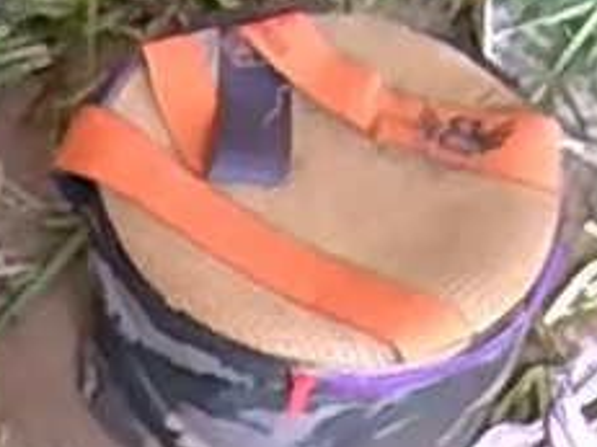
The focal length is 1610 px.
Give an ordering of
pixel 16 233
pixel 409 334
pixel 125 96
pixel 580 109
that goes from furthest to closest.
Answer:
pixel 580 109
pixel 16 233
pixel 125 96
pixel 409 334

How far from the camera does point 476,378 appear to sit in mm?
801

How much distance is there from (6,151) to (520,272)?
0.383 m

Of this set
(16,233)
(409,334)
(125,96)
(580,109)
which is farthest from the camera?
(580,109)

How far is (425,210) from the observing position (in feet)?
2.630

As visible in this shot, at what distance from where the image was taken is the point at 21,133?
1.015 m

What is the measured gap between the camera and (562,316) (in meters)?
0.961

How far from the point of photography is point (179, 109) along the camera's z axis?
820 mm

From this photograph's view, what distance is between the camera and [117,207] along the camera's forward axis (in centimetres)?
76.7

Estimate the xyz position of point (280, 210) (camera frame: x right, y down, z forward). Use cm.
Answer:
(-0.9, -0.6, 79.9)

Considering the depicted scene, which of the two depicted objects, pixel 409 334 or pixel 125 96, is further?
pixel 125 96

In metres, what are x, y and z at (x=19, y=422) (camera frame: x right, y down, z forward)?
(-0.154, 0.110, 0.885)

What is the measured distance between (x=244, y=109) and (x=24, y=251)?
0.661ft

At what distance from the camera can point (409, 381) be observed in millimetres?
761

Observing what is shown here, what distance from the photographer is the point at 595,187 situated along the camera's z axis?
1.025 meters

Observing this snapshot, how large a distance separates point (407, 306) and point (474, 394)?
9.0cm

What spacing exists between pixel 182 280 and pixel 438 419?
0.512ft

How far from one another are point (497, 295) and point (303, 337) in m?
0.094

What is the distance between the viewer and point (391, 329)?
0.741 m

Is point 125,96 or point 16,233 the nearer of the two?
point 125,96

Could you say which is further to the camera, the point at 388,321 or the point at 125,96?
the point at 125,96

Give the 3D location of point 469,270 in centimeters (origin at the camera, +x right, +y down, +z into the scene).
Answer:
(8.0, 2.2, 76.7)

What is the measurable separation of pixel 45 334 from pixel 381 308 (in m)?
0.254
